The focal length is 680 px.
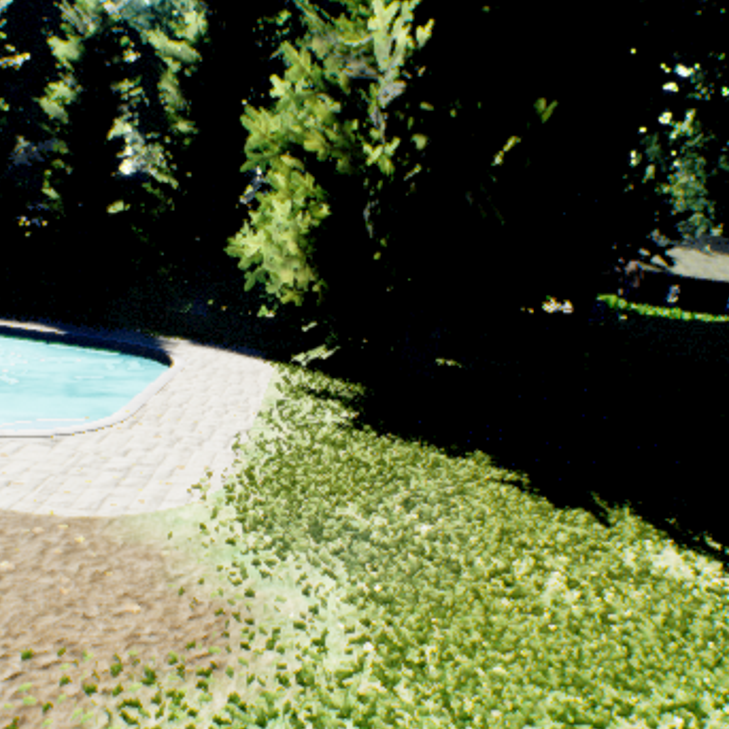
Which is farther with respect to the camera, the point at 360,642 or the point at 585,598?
the point at 585,598

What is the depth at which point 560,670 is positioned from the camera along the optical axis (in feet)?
22.7

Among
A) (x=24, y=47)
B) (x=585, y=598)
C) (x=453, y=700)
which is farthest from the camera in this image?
(x=24, y=47)

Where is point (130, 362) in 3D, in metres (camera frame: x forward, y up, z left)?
(20.16, 0.02, 7.23)

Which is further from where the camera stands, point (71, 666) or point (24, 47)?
point (24, 47)

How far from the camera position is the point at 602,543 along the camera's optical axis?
35.3 ft

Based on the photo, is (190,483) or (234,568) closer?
(234,568)

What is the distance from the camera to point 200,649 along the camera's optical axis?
19.9ft

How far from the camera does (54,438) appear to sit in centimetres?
1093

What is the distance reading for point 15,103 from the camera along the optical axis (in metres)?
44.5

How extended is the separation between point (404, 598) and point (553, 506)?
16.1 ft

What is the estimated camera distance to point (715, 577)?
1022cm

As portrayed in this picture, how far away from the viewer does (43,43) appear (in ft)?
143

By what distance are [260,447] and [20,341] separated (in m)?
11.8

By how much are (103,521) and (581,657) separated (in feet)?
19.0

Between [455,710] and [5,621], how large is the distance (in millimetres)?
4271

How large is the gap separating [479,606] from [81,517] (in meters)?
5.05

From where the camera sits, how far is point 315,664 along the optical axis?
6.24 meters

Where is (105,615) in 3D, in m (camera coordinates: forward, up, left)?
(6.35, -2.52, 2.59)

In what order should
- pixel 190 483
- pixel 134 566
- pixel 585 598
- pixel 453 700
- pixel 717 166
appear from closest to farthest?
pixel 453 700 < pixel 134 566 < pixel 585 598 < pixel 190 483 < pixel 717 166

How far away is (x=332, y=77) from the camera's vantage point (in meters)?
22.7

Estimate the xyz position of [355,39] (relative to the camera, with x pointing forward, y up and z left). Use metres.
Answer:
(17.23, 7.79, 0.33)

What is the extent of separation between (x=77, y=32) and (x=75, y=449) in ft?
71.3
